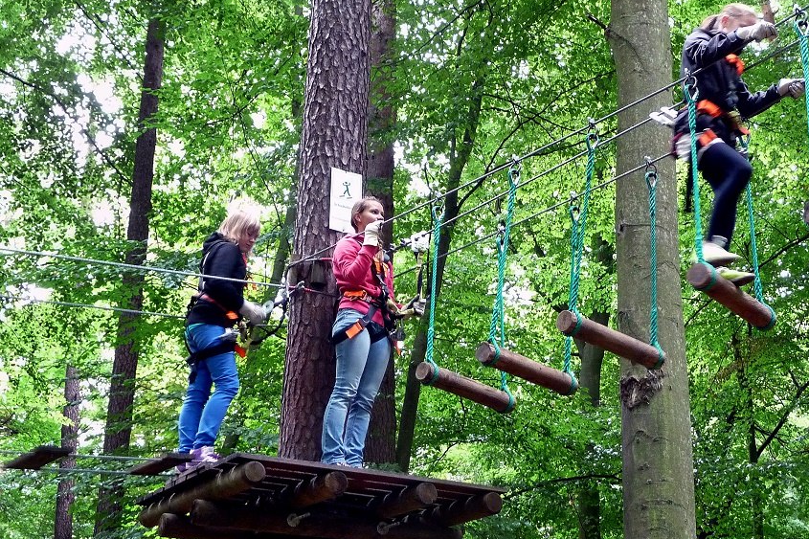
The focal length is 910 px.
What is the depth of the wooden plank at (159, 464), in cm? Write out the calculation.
Edges: (131, 474), (189, 454)
Physical span: about 34.7 cm
Apparent span = sqrt((189 - 131)^2 + (474 - 454)^2) = 61 px
Depth = focal length * physical span / apparent span = 910 * 34.7 / 61 = 517.7 cm
